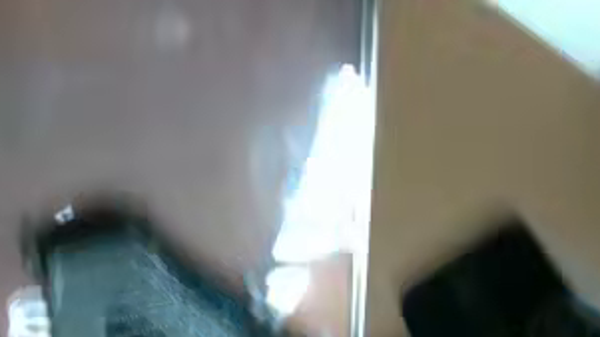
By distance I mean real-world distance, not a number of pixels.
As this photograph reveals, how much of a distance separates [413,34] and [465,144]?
0.555ft

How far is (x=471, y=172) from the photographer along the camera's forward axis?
88.2 centimetres

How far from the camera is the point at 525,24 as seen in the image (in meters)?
0.914

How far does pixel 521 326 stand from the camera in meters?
0.165

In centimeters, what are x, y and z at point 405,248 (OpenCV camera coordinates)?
(13.5, 10.1, 87.2)

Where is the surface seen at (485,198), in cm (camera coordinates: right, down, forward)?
(24.0, 3.7, 87.7)

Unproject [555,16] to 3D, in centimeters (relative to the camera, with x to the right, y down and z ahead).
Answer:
(32.6, -19.5, 83.9)

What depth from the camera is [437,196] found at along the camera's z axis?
88.0 centimetres

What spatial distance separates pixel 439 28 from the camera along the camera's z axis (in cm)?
91.5

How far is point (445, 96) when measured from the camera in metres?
0.898

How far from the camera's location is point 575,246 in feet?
2.834

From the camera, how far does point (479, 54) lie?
35.64 inches

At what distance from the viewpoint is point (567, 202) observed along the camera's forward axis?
34.30 inches

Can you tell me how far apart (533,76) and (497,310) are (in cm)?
79.2
